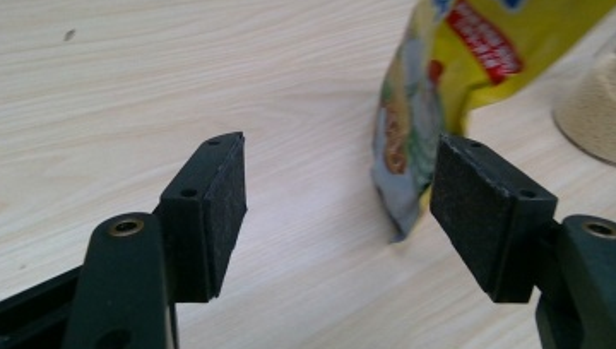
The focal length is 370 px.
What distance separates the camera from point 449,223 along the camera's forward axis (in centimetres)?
10.1

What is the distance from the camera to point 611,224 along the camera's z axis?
7.1 cm

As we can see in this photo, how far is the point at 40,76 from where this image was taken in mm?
248

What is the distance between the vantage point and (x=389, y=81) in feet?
0.74

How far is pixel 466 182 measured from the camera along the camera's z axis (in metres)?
0.09

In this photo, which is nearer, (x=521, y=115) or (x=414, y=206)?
(x=414, y=206)

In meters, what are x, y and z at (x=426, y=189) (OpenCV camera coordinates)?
(0.053, 0.006, 0.165)

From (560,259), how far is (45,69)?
1.001 ft

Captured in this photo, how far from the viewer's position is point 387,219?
0.22 meters

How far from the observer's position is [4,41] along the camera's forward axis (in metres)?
0.26

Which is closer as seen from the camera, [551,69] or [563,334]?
[563,334]

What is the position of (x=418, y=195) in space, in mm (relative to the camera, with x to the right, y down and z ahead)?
(52, 10, 175)

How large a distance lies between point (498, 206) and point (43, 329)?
0.09 metres

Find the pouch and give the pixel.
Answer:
(432, 96)

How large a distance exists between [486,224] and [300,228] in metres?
0.13

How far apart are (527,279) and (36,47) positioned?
0.33 m

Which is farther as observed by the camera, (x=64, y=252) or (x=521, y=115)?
(x=521, y=115)

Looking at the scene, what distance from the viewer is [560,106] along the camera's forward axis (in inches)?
11.45
